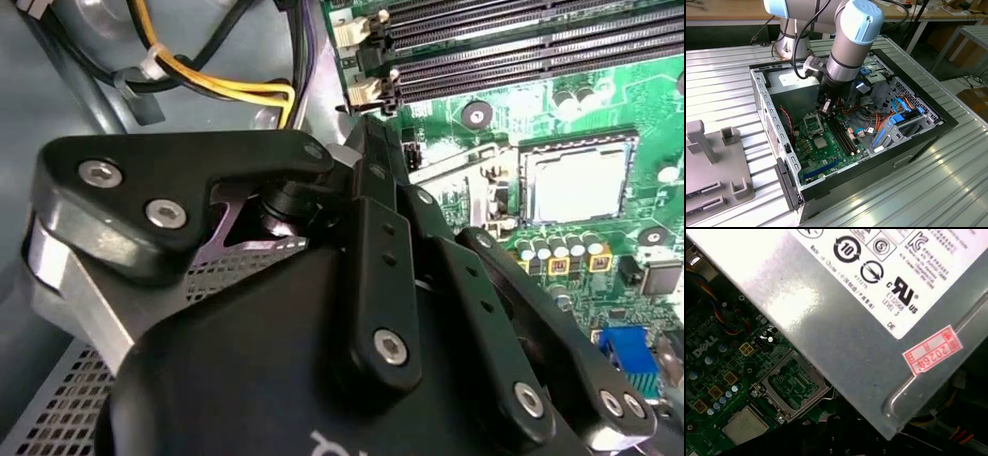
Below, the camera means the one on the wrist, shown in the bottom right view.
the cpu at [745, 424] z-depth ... 17cm.
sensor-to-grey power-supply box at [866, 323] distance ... 5cm.
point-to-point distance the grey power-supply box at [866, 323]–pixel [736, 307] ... 17cm.
